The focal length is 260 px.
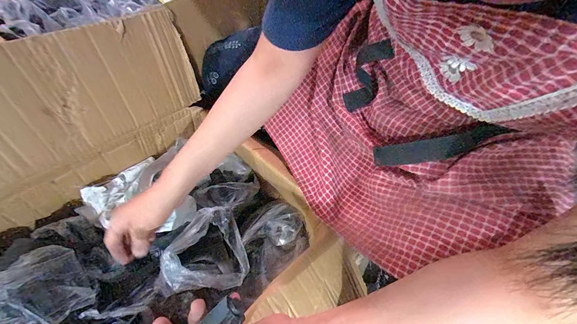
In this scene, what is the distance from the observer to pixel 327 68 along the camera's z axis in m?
0.436

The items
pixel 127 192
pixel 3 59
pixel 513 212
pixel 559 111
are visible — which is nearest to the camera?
pixel 559 111

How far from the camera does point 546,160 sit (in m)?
0.314

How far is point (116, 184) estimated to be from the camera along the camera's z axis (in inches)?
19.70

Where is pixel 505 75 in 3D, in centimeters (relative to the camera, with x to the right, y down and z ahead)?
(18.0, -7.2, 21.5)

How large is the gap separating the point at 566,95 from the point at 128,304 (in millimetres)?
565

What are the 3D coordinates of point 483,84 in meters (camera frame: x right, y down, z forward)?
(0.178, -0.070, 0.237)

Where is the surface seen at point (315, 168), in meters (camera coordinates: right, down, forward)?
(0.048, 0.012, 0.457)

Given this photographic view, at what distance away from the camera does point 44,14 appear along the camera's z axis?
51.4cm

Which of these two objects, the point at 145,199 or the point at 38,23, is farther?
the point at 38,23

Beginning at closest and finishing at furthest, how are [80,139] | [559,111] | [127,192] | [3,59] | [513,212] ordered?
[559,111] < [513,212] < [3,59] < [80,139] < [127,192]

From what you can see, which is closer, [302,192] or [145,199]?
[145,199]

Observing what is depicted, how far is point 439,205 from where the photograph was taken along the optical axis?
1.063ft

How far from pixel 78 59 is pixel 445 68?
494 mm

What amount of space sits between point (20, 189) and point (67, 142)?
0.095 meters

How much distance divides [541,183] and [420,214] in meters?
0.134

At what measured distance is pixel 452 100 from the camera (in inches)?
11.39

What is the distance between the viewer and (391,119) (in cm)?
36.8

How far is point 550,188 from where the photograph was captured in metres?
0.294

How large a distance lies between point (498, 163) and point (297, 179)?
10.95 inches

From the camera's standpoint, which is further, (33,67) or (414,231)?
(33,67)

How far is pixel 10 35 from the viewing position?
45.5 cm

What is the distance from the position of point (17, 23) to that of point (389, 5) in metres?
0.616
